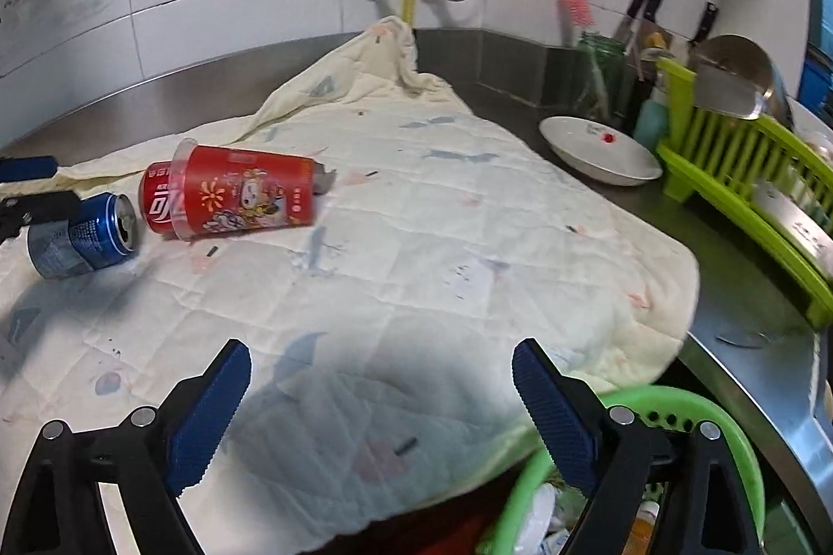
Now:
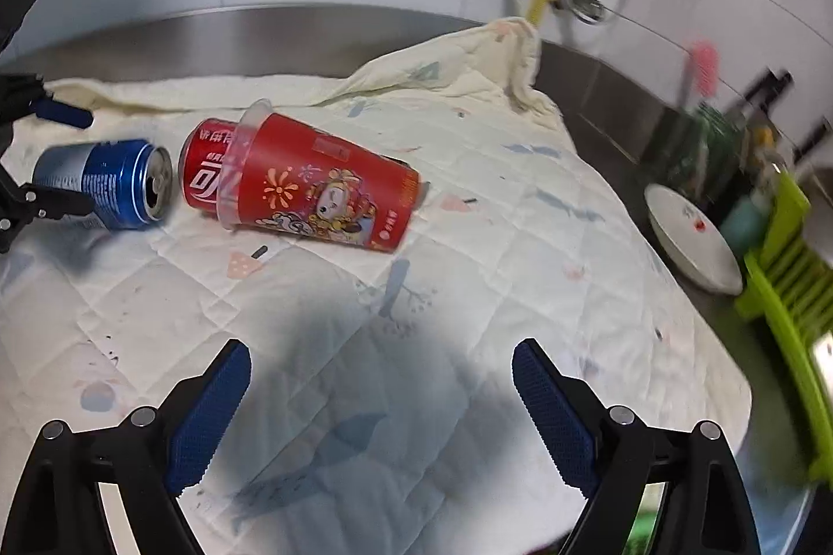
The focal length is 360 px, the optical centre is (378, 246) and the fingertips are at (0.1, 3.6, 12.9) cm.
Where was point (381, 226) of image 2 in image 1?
[292, 202]
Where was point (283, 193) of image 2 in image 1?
[215, 197]
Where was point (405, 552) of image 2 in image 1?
[362, 436]
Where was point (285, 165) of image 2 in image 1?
[212, 177]
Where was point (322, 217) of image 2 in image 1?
[247, 207]
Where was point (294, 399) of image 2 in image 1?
[253, 341]
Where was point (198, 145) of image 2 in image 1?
[149, 181]
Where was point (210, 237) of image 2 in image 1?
[174, 252]
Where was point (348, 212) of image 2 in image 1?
[264, 198]
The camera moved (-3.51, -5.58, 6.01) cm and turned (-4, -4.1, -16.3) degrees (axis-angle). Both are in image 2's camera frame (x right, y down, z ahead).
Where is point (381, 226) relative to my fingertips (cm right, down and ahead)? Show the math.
Same point in image 1: (292, 202)
Lens distortion: small
With the camera's turn undone = (292, 202) rotated by (4, 4.1, 16.3) degrees = (337, 158)
Disparity in y = 158 - 226 = -68 px
Pixels from centre = 158 - 246 = -88 px
Depth = (focal length * move down - pixels from centre * move ahead) / disparity = (360 * (-5.58) - (-88) * 6.01) / (-68) = (-2008.8 - (-528.88)) / (-68) = -1479.92 / (-68) = 21.8 cm
Right of the camera = (x - centre x) * depth / focal length = (381 - 378) * 21.8 / 360 = 0.2 cm
Down from the camera = (y - centre y) * depth / focal length = (226 - 246) * 21.8 / 360 = -1.2 cm
From the fingertips = (right, down, depth) - fingertips = (0.2, -1.2, 21.8) - (0.1, 3.6, 12.9) = (0.1, -4.8, 8.9) cm
If I closed now, would that point be between the fingertips? no
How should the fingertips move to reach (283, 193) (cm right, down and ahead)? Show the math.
Same point in image 1: (215, 197)
Lens distortion: too large to triangulate
Depth by eye ~ 19.9 cm
Right of the camera ~ -5.4 cm
Down from the camera ~ -3.0 cm
From the fingertips = (right, down, depth) - fingertips = (-5.4, -3.0, 19.9) - (0.1, 3.6, 12.9) = (-5.5, -6.6, 7.0) cm
If I closed now, would that point be between the fingertips? no
